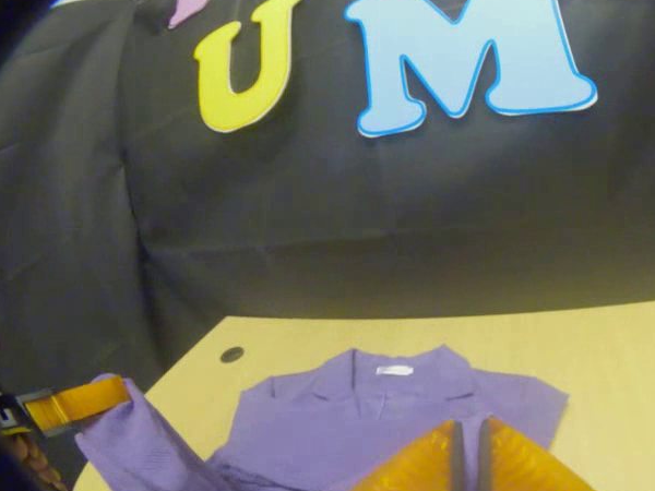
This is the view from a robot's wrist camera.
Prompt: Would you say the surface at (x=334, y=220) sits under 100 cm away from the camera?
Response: Yes

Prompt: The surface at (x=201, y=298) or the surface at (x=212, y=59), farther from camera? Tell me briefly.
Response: The surface at (x=201, y=298), I'd say.

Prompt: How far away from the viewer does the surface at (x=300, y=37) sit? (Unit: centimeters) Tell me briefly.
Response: Approximately 54.4 cm.

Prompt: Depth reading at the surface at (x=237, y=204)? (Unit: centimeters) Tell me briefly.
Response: Roughly 72.3 cm from the viewpoint.

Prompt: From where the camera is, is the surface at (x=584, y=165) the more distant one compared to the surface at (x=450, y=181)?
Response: No

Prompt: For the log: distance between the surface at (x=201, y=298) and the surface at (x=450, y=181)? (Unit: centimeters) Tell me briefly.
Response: About 73.3 cm apart.

